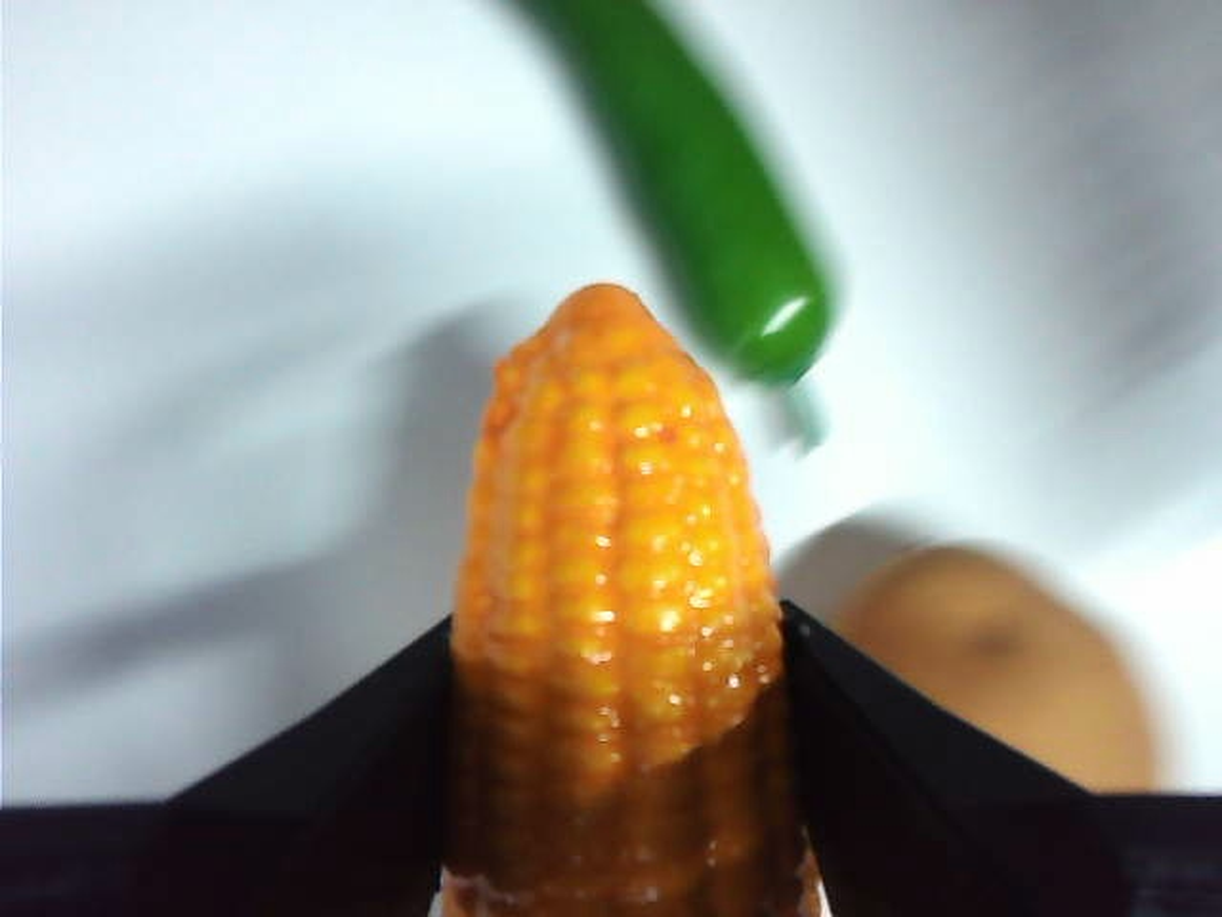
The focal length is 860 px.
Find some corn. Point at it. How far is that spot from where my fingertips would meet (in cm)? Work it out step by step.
Where the fingertips would meet: at (625, 634), depth ≈ 13.3 cm
Corn: at (621, 768), depth ≈ 9.2 cm
Forward = object depth − fingertip depth = 9.2 − 13.3 = -4.1 cm
Right of the fingertips ≈ 0.0 cm
Down from the fingertips ≈ 0.6 cm
Total distance = √(forward² + right² + down²) = √((-4.1)² + 0.0² + 0.6²) = 4.1 cm
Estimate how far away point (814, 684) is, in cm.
10.6
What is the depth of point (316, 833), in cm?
7.5
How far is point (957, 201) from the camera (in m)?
0.22
